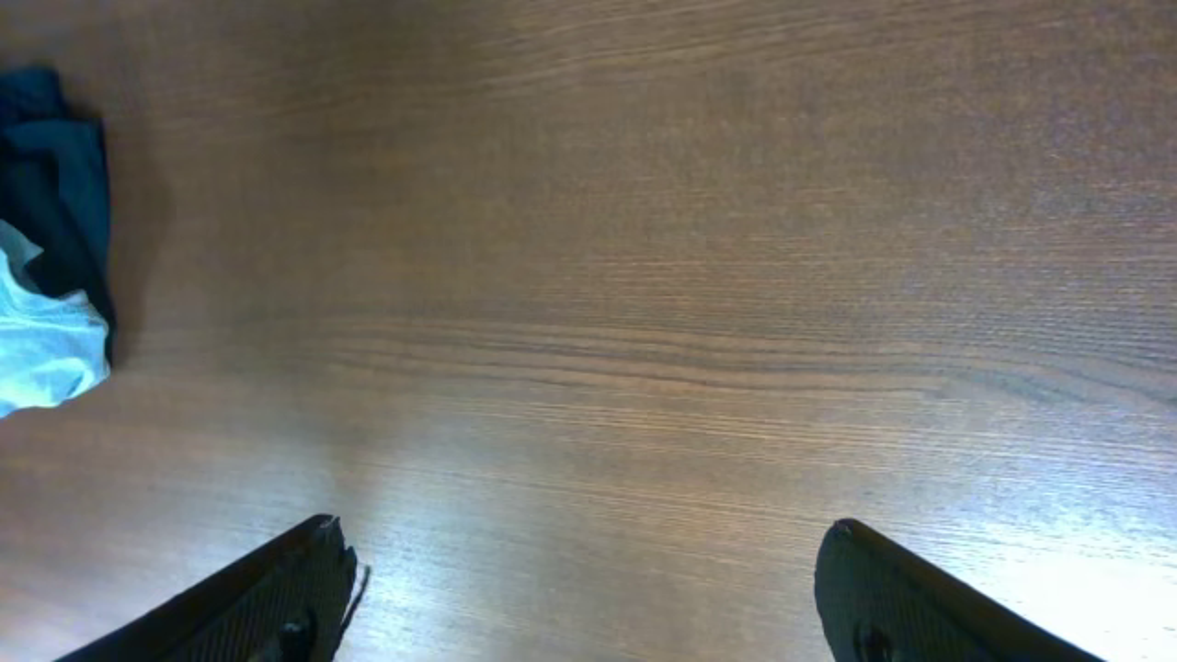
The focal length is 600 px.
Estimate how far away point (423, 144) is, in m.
0.375
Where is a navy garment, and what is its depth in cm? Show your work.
Location: (56, 195)
Opposite edges: (48, 71), (59, 297)
Size in pixels = √((59 − 48)² + (297 − 71)²) = 226 px
Physical size ≈ 18.5 cm
Depth = focal length × physical size ÷ size in pixels = 600 × 18.5 ÷ 226 = 49.1 cm
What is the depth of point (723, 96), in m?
0.311
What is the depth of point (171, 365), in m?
0.482
